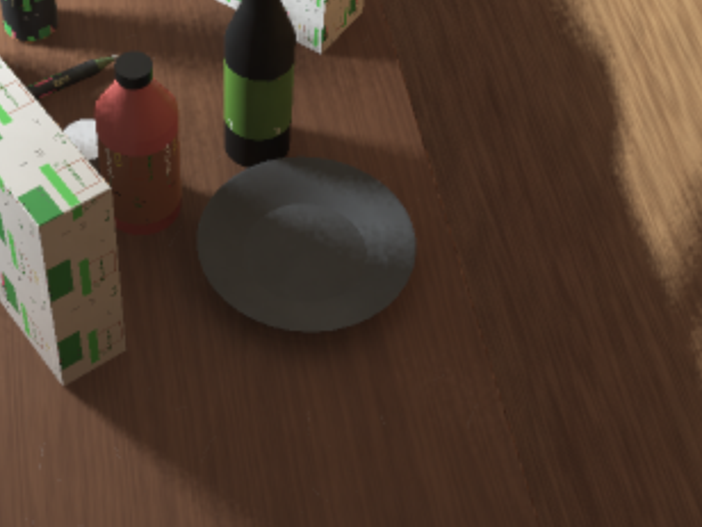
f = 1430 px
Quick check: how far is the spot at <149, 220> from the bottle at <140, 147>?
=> Roughly 0.3 feet.
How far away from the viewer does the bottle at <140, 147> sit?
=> The camera is 3.7 feet from the bottle at <140, 147>.
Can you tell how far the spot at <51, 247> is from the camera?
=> The camera is 3.3 feet from the spot at <51, 247>.
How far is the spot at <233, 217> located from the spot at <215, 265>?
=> Best guess: 0.2 feet.
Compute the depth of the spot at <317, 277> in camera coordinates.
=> Maybe 4.0 feet.
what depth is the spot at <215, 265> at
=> Somewhere near 3.9 feet.
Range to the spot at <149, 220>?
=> Looks like 4.0 feet.
